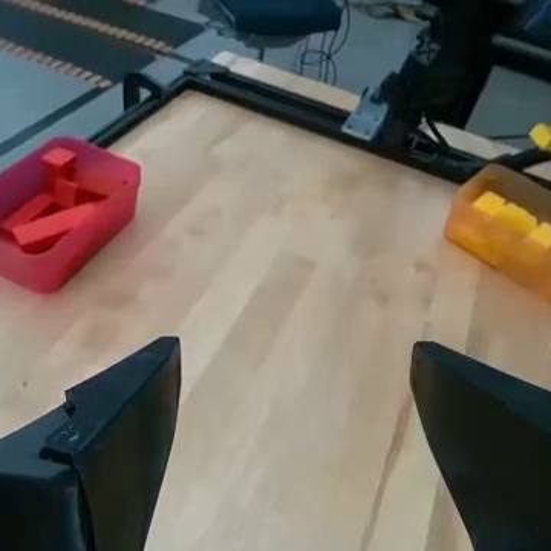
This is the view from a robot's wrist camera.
Along where the gripper points, the separation between its tips and the red bin located at (42, 270) is 36.8 cm.
Horizontally, the red bin located at (42, 270) is offset from the gripper to the left.
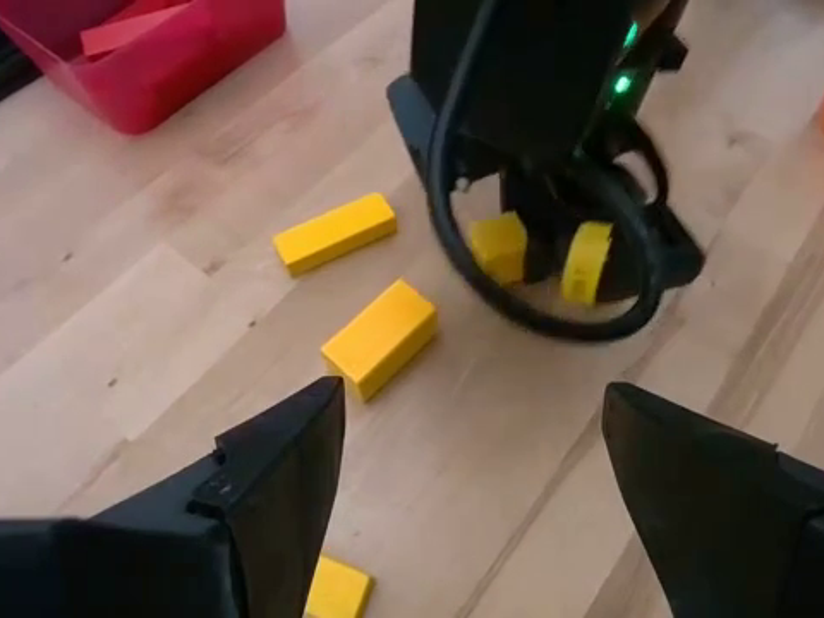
Along where the gripper points, the separation between its tips and the small yellow block located at (342, 584) is 9.8 cm.
Horizontally, the red bin located at (136, 84) is offset from the gripper to the left.
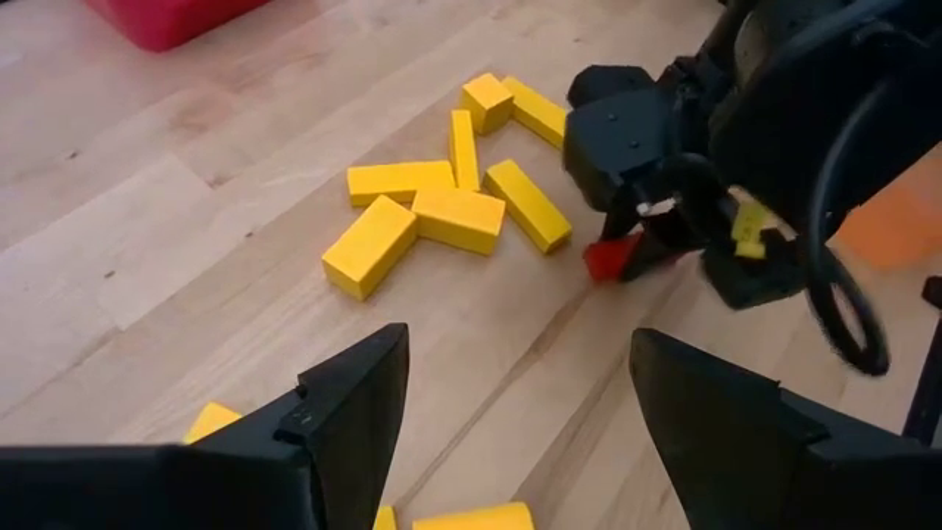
Along where the gripper points, the separation between its tips and the small yellow block located at (459, 214) is 21.3 cm.
Horizontally, the small yellow block located at (459, 214) is offset from the gripper to the left.
